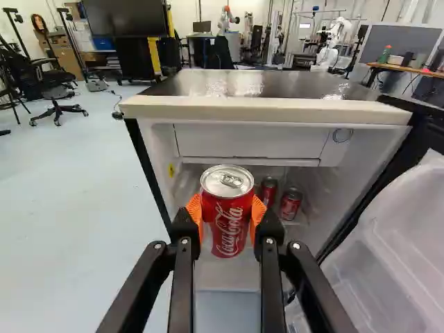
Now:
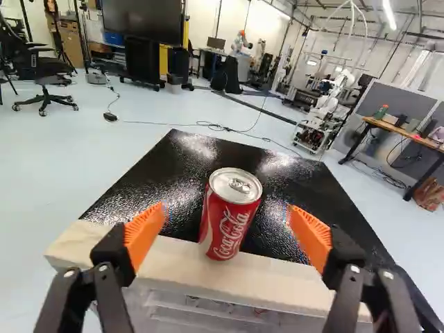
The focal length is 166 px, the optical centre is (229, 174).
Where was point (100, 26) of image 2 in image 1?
[88, 35]
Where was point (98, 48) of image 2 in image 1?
[91, 57]
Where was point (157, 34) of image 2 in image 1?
[144, 27]
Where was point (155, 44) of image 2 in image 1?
[143, 39]
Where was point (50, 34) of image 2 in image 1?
[45, 53]
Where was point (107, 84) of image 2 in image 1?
[108, 89]
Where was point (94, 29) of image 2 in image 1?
[82, 39]
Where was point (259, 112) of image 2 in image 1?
hidden
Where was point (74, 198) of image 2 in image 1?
[105, 182]
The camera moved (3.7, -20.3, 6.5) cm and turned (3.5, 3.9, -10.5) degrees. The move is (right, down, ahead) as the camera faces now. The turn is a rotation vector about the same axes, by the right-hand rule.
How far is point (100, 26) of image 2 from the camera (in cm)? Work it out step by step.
Same point in image 1: (88, 35)
Lens distortion: too large to triangulate
Depth by eye ~ 365.6 cm
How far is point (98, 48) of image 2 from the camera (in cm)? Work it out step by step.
Same point in image 1: (91, 57)
Lens distortion: too large to triangulate
Depth by eye ~ 404.4 cm
